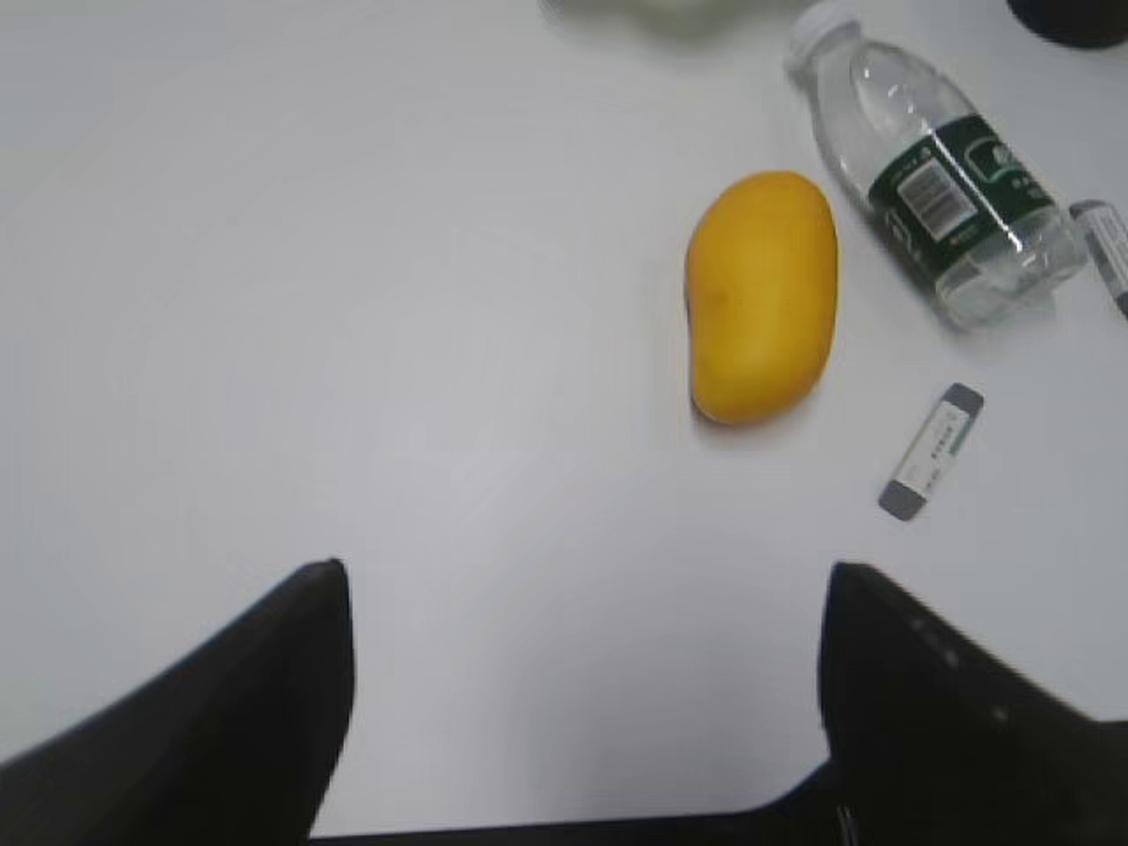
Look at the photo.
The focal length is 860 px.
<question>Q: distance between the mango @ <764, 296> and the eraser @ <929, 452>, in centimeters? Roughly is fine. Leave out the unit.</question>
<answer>10</answer>
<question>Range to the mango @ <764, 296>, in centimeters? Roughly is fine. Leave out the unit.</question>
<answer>35</answer>
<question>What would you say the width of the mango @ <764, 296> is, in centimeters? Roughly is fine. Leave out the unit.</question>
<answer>6</answer>
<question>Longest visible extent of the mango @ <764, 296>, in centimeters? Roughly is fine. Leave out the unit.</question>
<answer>11</answer>
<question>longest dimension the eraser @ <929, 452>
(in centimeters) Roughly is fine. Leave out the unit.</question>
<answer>7</answer>
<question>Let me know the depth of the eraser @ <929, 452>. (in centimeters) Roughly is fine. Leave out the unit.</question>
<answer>37</answer>
